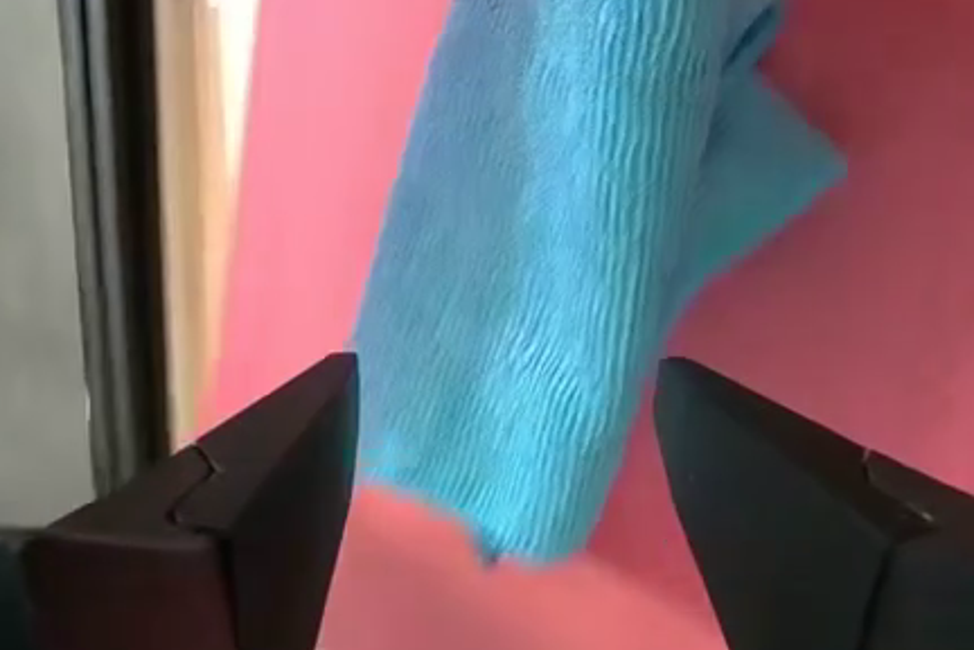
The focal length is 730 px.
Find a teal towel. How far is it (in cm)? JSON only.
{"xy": [609, 161], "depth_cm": 12.5}
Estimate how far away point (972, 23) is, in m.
0.134
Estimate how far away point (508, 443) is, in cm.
14.4
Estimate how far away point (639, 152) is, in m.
0.124
